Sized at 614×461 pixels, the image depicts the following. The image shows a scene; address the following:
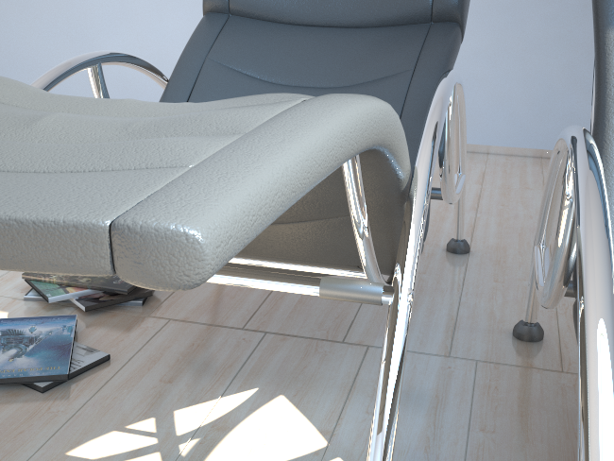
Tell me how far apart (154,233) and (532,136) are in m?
3.67

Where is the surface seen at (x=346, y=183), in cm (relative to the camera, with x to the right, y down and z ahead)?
(5, -6, 104)

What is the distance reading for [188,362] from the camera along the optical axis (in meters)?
1.89

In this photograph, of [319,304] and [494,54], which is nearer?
[319,304]

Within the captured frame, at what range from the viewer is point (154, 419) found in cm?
165

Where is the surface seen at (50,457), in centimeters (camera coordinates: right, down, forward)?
(-46, 40, 152)

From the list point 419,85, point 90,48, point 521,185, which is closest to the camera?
point 419,85

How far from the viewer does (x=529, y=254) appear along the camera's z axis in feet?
8.71

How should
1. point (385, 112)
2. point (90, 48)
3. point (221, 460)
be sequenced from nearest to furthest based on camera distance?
point (385, 112)
point (221, 460)
point (90, 48)

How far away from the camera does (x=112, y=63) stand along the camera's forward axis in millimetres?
1862

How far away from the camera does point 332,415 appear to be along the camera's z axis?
5.54ft

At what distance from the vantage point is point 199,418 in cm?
166

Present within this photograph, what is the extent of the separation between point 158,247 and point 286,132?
0.24 m

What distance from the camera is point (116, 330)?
203 centimetres

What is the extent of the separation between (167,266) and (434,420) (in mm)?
1210

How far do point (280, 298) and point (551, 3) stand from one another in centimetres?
232

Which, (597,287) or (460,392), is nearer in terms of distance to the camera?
(597,287)

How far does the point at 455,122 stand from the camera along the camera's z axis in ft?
6.95

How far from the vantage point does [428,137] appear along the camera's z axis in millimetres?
1344

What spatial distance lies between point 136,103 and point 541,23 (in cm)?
318

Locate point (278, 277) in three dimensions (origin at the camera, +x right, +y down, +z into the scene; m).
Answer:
(-0.04, 0.07, 1.20)

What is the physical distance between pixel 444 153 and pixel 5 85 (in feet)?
3.06

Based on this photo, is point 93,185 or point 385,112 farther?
point 385,112
